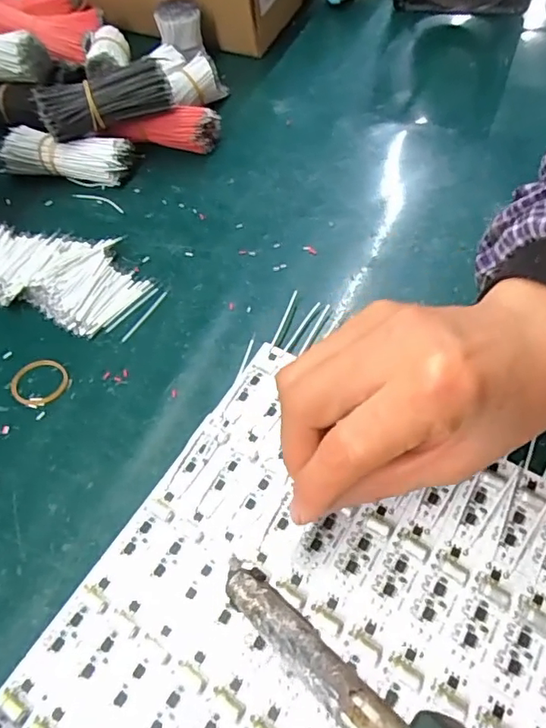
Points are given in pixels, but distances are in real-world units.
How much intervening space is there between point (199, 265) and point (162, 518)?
6.56 inches

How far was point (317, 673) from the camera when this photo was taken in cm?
15.1

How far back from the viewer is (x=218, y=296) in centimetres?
33.6

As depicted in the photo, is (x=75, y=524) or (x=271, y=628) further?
(x=75, y=524)

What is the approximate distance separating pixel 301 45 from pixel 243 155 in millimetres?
156

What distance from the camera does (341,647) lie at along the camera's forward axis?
0.22m

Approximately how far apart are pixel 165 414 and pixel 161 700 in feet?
0.42

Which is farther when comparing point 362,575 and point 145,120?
point 145,120

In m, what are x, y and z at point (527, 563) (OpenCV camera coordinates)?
(0.110, 0.086, 0.235)

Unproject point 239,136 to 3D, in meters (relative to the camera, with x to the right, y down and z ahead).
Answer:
(-0.026, -0.176, 0.417)

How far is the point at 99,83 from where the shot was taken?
1.240ft

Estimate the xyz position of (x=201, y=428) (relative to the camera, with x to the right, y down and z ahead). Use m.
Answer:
(-0.037, 0.033, 0.282)

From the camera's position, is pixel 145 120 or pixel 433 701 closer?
pixel 433 701

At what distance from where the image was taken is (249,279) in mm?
340

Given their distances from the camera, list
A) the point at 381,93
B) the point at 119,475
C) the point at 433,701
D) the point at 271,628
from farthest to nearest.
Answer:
the point at 381,93 > the point at 119,475 > the point at 433,701 > the point at 271,628

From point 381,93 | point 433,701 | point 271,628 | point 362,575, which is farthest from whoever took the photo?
point 381,93

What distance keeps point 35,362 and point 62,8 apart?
0.38 metres

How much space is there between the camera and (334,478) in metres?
0.20

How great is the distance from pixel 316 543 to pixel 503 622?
0.08 meters

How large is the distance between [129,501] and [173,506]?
0.02 meters

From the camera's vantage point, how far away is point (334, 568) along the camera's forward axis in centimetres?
24.1

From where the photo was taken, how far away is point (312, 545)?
247mm

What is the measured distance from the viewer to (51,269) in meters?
0.34
